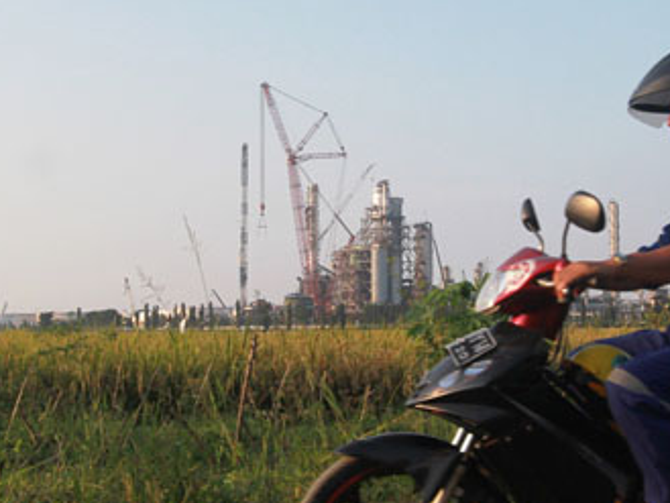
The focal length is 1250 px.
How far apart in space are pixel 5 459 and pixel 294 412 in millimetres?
3743

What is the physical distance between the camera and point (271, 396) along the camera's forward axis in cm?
1041

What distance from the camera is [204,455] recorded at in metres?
6.35

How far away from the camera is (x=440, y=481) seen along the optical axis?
4.21 meters

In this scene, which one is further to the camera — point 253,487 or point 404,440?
point 253,487

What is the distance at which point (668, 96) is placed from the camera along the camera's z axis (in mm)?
4396

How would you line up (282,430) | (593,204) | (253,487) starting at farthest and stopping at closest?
1. (282,430)
2. (253,487)
3. (593,204)

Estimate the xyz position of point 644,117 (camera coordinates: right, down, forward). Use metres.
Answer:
(1.17, -0.51, 4.61)

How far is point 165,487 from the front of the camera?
16.6 ft

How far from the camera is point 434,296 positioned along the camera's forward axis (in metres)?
7.98

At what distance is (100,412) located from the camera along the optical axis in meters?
7.54

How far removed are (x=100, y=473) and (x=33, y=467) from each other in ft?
2.11

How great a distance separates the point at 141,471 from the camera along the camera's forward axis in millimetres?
5266

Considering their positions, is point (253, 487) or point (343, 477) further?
point (253, 487)

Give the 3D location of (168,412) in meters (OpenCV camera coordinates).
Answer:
(-1.29, 1.25, 9.82)

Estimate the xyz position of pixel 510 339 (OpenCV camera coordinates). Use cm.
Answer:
(60, 30, 422)

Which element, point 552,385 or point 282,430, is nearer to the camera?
point 552,385

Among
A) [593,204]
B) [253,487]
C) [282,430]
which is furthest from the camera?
[282,430]

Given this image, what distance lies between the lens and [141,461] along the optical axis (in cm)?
542

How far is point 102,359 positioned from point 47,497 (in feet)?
18.6

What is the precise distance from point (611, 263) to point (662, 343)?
83 centimetres

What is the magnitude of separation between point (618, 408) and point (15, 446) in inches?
139

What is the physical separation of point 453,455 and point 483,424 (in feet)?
0.53
